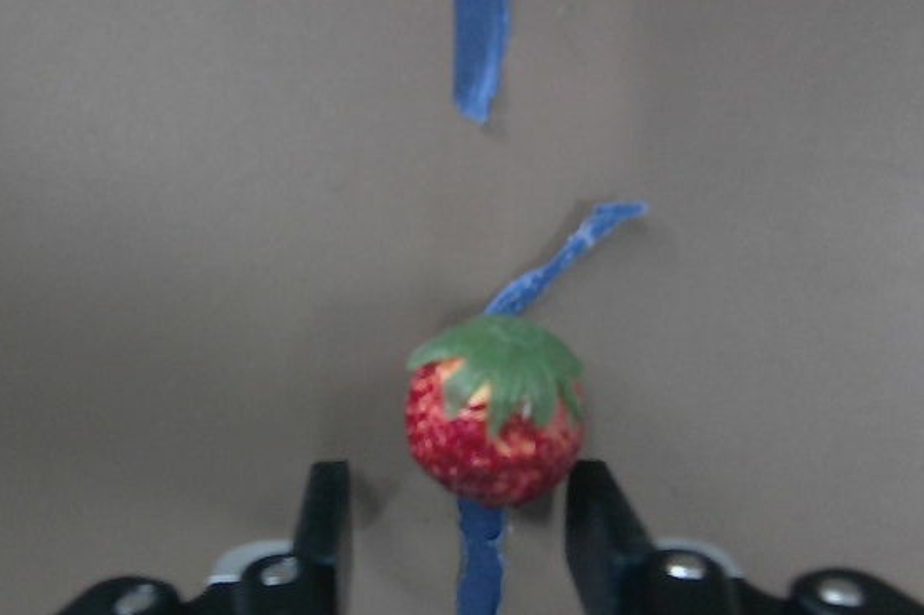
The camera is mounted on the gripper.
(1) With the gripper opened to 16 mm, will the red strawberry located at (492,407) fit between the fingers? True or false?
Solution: False.
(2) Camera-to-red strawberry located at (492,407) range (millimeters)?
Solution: Close to 123 mm.
